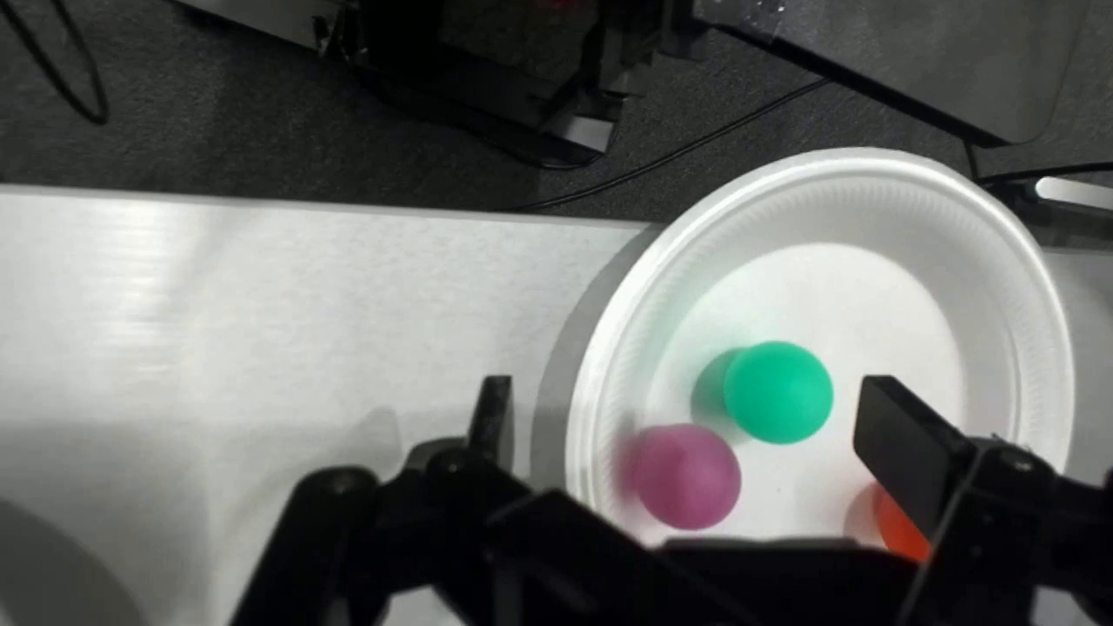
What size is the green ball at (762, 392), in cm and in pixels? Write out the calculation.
True span: about 4.0 cm
Edges: (723, 392), (832, 392)
Apparent span = 832 - 723 = 109 px
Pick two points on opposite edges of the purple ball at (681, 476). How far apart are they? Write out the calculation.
True span: about 4.1 cm
Edges: (630, 476), (741, 476)
Apparent span = 741 - 630 = 111 px
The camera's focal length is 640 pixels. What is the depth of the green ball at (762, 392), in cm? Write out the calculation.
Depth = focal length * true span / apparent span = 640 * 4.0 / 109 = 23.5 cm
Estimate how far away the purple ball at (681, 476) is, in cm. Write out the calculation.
Depth = focal length * true span / apparent span = 640 * 4.1 / 111 = 23.6 cm
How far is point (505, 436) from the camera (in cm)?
14.0
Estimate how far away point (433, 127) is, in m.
0.990
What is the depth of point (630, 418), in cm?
25.2
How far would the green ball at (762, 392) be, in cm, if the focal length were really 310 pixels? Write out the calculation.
Depth = focal length * true span / apparent span = 310 * 4.0 / 109 = 11.4 cm
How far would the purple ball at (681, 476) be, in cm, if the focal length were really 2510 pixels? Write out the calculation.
Depth = focal length * true span / apparent span = 2510 * 4.1 / 111 = 92.7 cm
